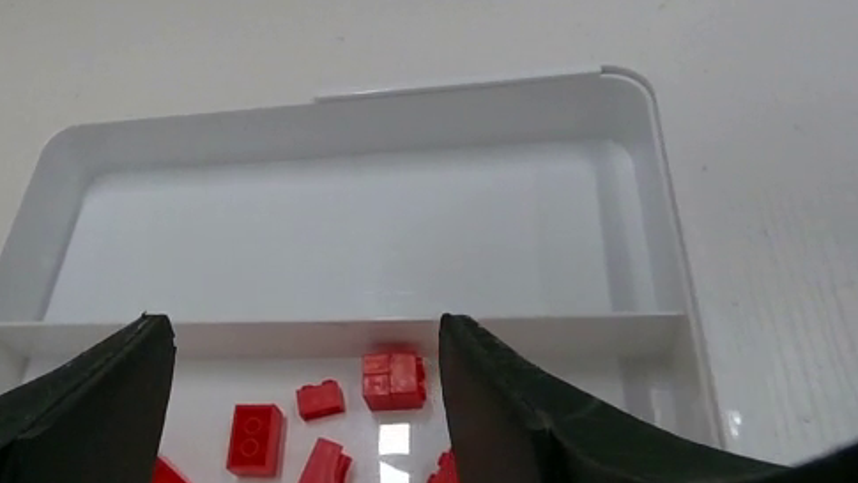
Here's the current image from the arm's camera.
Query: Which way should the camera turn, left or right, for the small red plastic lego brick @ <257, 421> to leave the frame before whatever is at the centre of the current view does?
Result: Right
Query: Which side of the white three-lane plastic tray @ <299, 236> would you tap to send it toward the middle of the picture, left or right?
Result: Left
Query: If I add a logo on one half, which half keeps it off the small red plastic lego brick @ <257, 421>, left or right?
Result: Right
